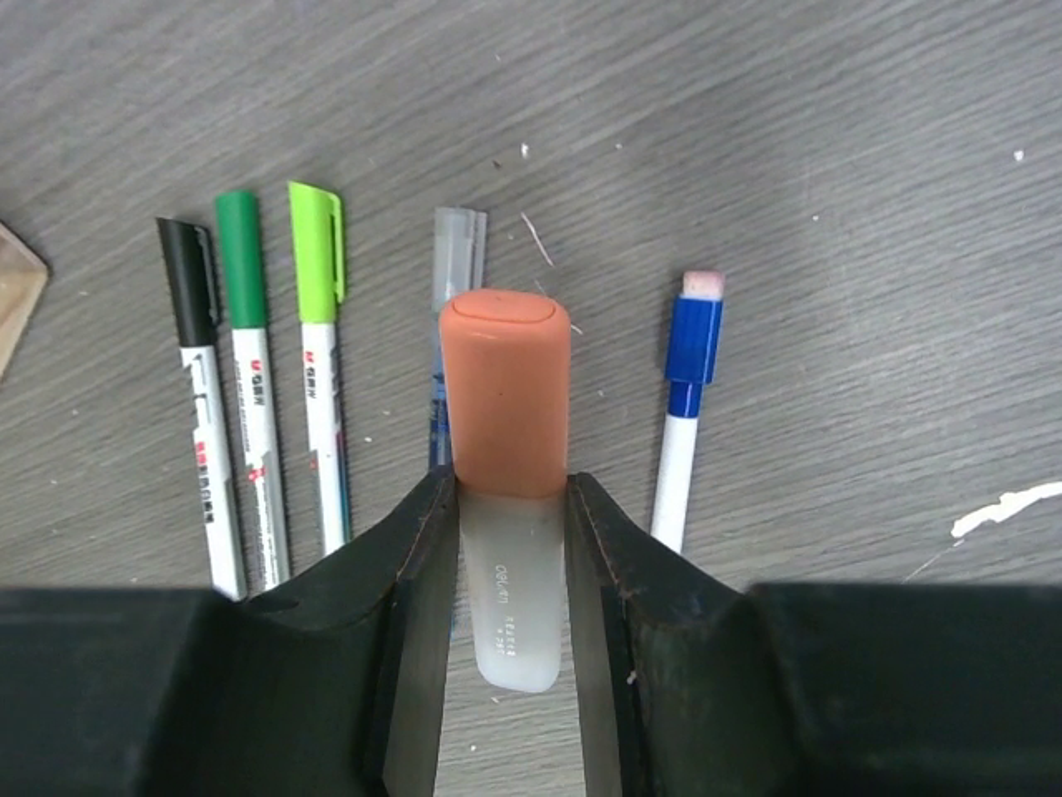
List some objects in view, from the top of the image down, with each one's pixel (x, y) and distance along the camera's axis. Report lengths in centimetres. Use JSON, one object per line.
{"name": "light green marker", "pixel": [317, 229], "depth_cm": 19.2}
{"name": "clear blue pen", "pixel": [458, 264], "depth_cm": 18.8}
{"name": "blue and white marker", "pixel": [696, 322], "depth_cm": 17.3}

